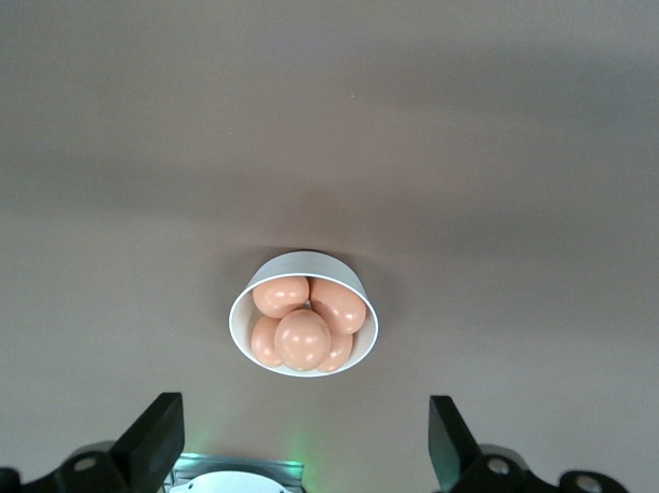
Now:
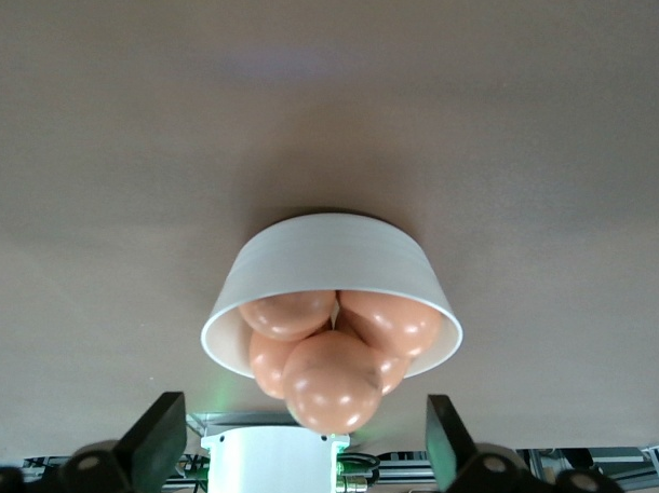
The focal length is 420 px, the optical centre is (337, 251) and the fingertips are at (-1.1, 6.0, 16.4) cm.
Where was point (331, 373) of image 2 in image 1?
[304, 323]
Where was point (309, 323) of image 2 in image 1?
[293, 300]
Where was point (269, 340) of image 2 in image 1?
[267, 318]
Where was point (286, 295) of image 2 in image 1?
[284, 278]
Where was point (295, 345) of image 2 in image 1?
[283, 317]
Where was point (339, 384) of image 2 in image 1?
[308, 330]
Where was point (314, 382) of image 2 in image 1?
[294, 328]
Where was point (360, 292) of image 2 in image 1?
[323, 287]
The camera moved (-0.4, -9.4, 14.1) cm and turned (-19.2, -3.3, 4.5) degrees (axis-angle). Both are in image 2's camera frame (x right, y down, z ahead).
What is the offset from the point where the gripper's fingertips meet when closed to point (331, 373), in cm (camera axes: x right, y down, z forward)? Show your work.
Match in image 1: (304, 323)
Lens distortion: small
Corrected for the turn = (304, 323) rotated by (19.2, 3.3, -4.5) degrees = (329, 182)
Parallax in y = 182 - 373 = -191 px
Pixels from centre = 182 - 251 = -69 px
Depth = (focal length * move down - pixels from centre * move ahead) / parallax = (420 * (-9.4) - (-69) * 14.1) / (-191) = (-3948 - (-972.9)) / (-191) = -2975.1 / (-191) = 15.6 cm
Right of the camera = (x - centre x) * depth / focal length = (331 - 337) * 15.6 / 420 = -0.2 cm
Down from the camera = (y - centre y) * depth / focal length = (373 - 251) * 15.6 / 420 = 4.5 cm
From the fingertips = (right, down, depth) - fingertips = (-0.2, 4.5, 15.6) - (-1.1, 6.0, 16.4) = (0.9, -1.5, -0.8) cm
Between the fingers? maybe
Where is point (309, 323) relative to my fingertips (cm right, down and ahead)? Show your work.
Match in image 1: (293, 300)
Lens distortion: small
Corrected for the turn = (293, 300) rotated by (19.2, 3.3, -4.5) degrees = (315, 160)
Parallax in y = 160 - 323 = -163 px
Pixels from centre = 160 - 251 = -91 px
Depth = (focal length * move down - pixels from centre * move ahead) / parallax = (420 * (-9.4) - (-91) * 14.1) / (-163) = (-3948 - (-1283.1)) / (-163) = -2664.9 / (-163) = 16.3 cm
Right of the camera = (x - centre x) * depth / focal length = (309 - 337) * 16.3 / 420 = -1.1 cm
Down from the camera = (y - centre y) * depth / focal length = (323 - 251) * 16.3 / 420 = 2.8 cm
From the fingertips = (right, down, depth) - fingertips = (-1.1, 2.8, 16.3) - (-1.1, 6.0, 16.4) = (0.0, -3.2, -0.1) cm
Between the fingers? no
